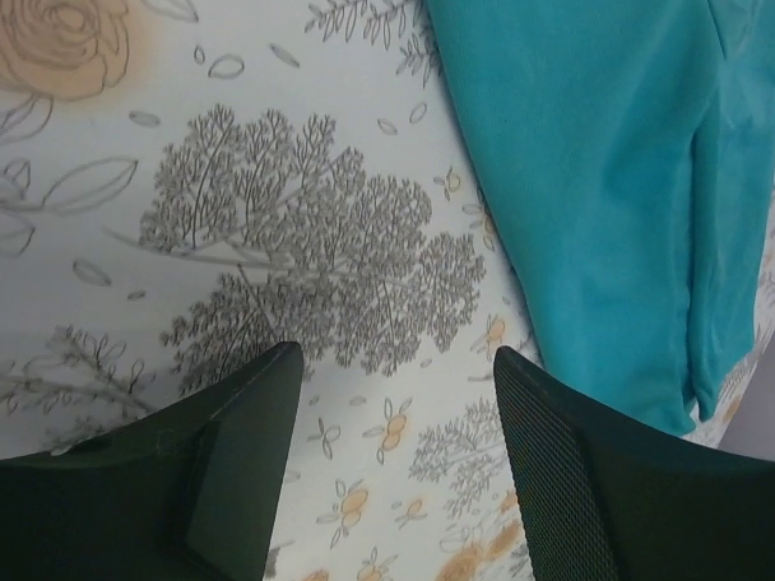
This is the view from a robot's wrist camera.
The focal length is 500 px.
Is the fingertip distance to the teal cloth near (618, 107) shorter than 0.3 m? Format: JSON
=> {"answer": true}
